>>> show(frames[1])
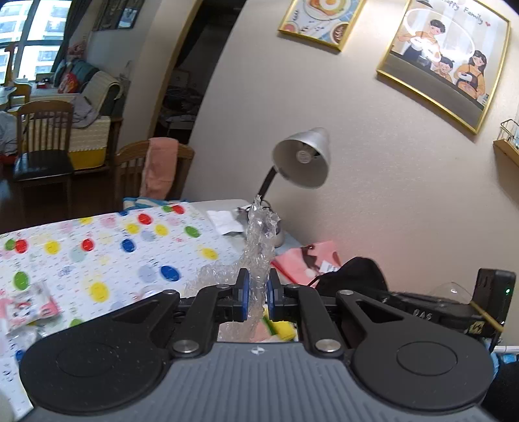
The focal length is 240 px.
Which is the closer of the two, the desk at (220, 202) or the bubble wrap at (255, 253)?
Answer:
the bubble wrap
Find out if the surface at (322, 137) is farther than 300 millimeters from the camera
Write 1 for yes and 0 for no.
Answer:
1
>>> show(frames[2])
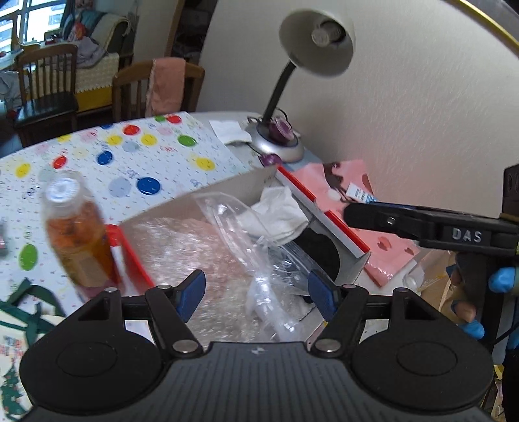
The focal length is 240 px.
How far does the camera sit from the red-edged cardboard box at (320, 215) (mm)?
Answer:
372 millimeters
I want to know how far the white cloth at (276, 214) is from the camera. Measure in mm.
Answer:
338 millimeters
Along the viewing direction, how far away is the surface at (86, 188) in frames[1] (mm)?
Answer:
1639 millimeters
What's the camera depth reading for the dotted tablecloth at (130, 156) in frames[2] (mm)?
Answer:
451 millimeters
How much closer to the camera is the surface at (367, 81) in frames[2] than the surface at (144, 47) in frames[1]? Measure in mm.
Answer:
883 millimeters
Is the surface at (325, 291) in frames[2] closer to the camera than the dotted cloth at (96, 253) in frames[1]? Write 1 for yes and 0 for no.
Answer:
1
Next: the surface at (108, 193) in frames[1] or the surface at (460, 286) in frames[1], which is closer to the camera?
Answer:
the surface at (460, 286) in frames[1]
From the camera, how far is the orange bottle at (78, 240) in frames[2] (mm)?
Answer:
165 millimeters
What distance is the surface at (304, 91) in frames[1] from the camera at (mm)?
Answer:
799 millimeters
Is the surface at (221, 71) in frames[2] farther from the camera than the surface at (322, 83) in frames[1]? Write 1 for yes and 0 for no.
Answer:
1
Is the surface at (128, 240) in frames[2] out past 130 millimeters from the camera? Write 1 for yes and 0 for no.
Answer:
1
